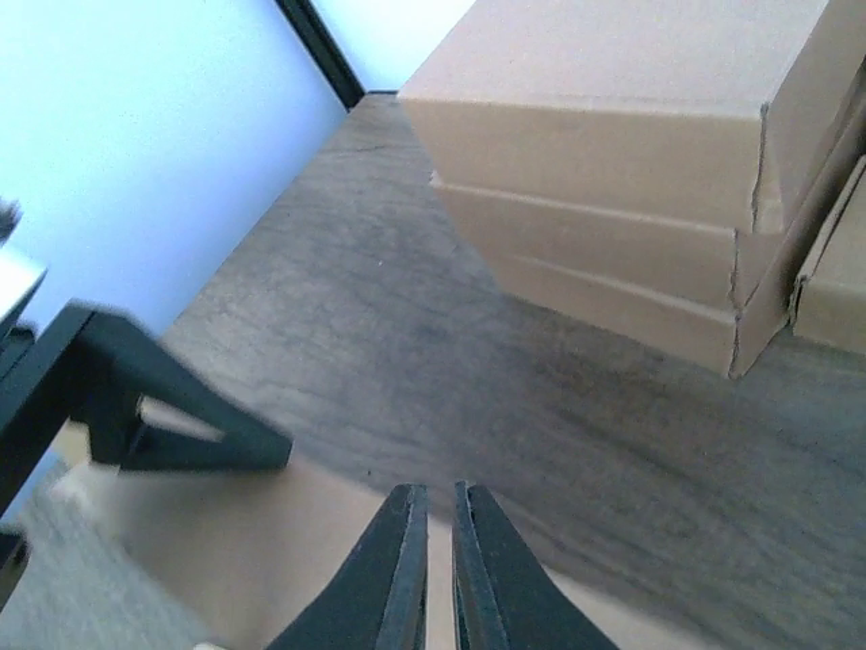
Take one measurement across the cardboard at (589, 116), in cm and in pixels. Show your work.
Real span ≈ 19.8 cm
Endpoints: (409, 116), (834, 116)
Apparent span = 834 - 409 = 425 px
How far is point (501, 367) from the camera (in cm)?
38.7
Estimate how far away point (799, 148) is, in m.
0.21
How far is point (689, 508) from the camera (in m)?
0.29
